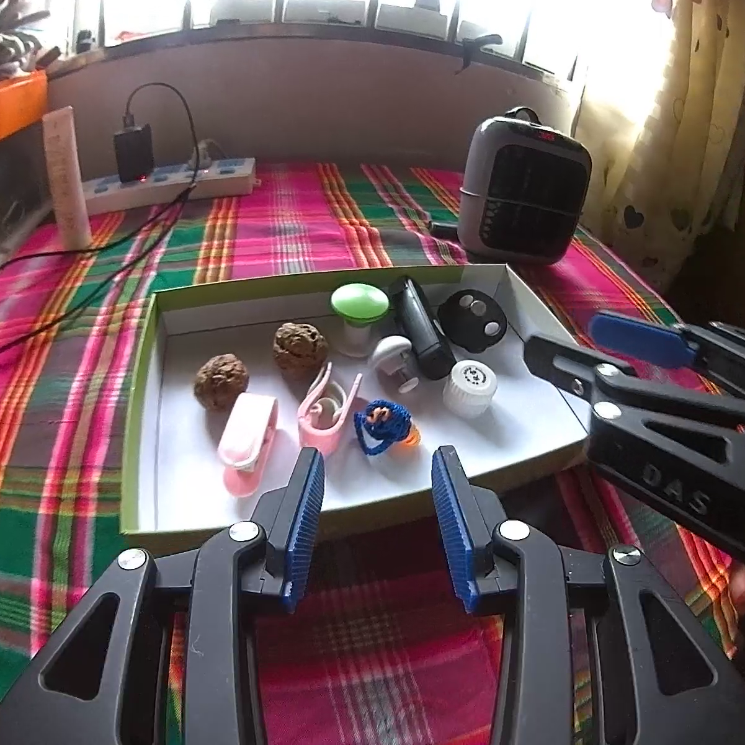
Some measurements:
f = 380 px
**Question:** The small heater doesn't move. Which way, right or left, does the blue knit toy need to travel in the image to reach it?
**Answer:** right

**Question:** Seen from the camera, does the pink clip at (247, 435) appear closer or farther than the small heater?
**Answer:** closer

**Question:** Relative to the pink clip, tell me if the blue knit toy is right or left in the image.
**Answer:** right

**Question:** Camera-relative depth: does the small heater move closer or farther to get to the blue knit toy?
**Answer:** closer

**Question:** Hey, can you tell me if the green-capped knob is wider than 2 centimeters?
**Answer:** yes

